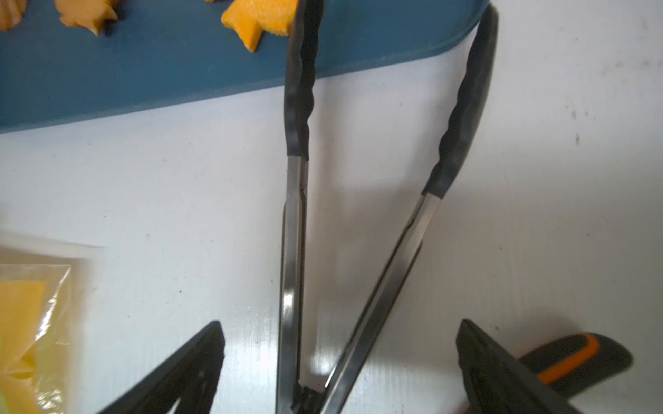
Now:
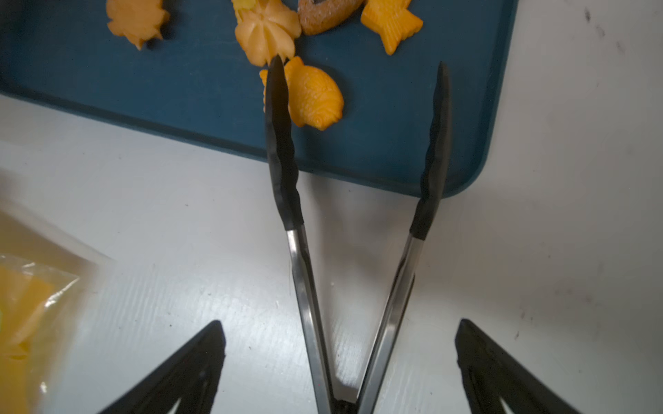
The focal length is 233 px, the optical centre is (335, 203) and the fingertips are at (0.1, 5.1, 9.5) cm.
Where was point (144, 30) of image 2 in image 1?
[96, 10]
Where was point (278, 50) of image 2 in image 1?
out of view
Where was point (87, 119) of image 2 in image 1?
[59, 126]
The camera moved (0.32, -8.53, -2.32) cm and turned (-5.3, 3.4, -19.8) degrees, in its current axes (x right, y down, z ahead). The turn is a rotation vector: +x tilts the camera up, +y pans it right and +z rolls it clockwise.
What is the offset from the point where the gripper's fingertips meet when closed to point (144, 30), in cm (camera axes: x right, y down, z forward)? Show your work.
Match in image 1: (96, 10)
Lens distortion: small
Corrected for the turn = (96, 10) rotated by (5.3, -3.4, 19.8) degrees = (137, -131)
Disparity in y = -131 − 30 = -161 px
Pixels from centre = -131 − 203 = -334 px
Depth = (focal length × move down − pixels from centre × move ahead) ÷ disparity = (233 × (-8.53) − (-334) × (-2.32)) ÷ (-161) = (-1987.49 − 774.88) ÷ (-161) = -2762.37 ÷ (-161) = 17.2 cm
Right of the camera ≈ -14.3 cm
Down from the camera ≈ -12.0 cm
Offset = (right, down, depth) − fingertips = (-14.3, -12.0, 17.2) − (0.1, 5.1, 9.5) = (-14.4, -17.1, 7.7) cm
Between the fingers? no
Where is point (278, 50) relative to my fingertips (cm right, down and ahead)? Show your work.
Match in image 1: out of view, so can't triangulate
Estimated depth ≈ 15.8 cm
Right of the camera ≈ -3.9 cm
Down from the camera ≈ -9.7 cm
Offset = (right, down, depth) − fingertips = (-3.9, -9.7, 15.8) − (0.1, 5.1, 9.5) = (-4.0, -14.8, 6.3) cm
Between the fingers? no
